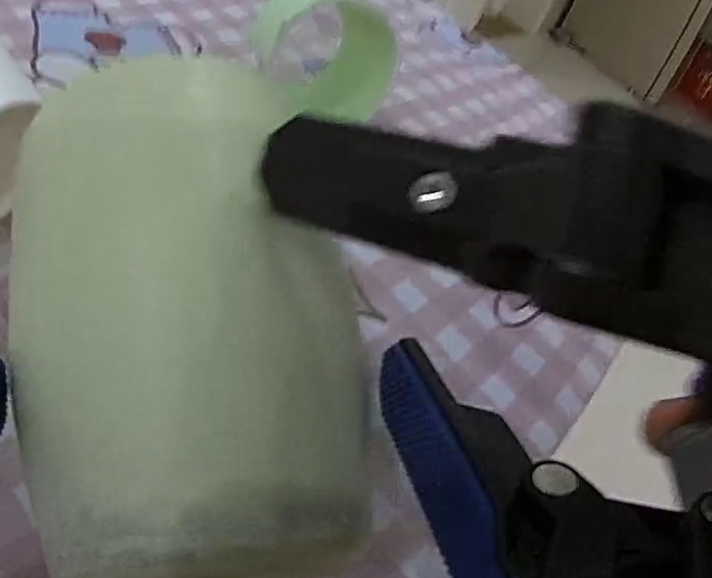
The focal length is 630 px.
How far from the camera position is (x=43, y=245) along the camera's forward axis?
3.86 inches

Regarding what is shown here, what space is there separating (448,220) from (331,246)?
0.119 feet

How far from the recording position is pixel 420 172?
87 millimetres

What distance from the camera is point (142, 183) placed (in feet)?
0.321

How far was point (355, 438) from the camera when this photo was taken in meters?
0.103

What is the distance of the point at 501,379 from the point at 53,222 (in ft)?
0.560

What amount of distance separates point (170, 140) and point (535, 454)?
6.49 inches

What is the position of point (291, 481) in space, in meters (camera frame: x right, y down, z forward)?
(-0.008, 0.028, 0.089)

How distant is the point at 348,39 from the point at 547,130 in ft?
0.585

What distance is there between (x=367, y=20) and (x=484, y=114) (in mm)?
131

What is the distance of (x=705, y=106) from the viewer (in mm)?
3512

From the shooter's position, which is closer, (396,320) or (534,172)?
(534,172)

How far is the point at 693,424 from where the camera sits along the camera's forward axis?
118 millimetres

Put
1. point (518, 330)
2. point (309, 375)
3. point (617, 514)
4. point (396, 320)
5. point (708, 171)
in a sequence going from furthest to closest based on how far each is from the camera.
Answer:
1. point (518, 330)
2. point (396, 320)
3. point (309, 375)
4. point (617, 514)
5. point (708, 171)

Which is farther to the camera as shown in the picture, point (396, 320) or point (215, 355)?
point (396, 320)

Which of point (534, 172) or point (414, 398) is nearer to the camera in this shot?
point (534, 172)

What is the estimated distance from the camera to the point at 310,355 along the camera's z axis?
0.327 feet

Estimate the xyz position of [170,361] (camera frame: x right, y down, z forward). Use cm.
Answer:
(-2.6, 1.1, 8.9)

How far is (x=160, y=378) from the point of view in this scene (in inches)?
3.44

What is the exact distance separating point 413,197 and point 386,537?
0.113 metres

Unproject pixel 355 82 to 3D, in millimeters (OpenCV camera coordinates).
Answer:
(2, -95, 284)

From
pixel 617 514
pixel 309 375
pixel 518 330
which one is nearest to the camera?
pixel 617 514

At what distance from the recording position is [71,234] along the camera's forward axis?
96 millimetres
